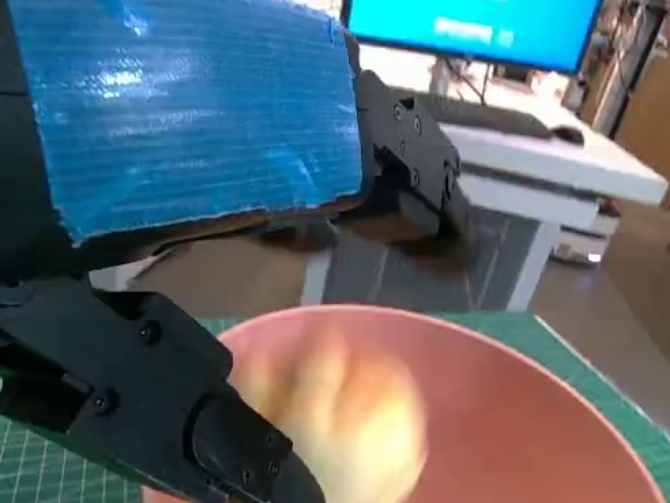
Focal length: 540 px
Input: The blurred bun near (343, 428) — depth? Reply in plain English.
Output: 163 mm.
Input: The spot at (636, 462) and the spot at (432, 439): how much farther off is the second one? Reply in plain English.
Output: by 65 mm
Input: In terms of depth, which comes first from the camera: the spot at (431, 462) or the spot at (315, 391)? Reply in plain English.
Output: The spot at (315, 391), I think.
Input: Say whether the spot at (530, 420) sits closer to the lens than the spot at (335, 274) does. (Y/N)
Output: Y
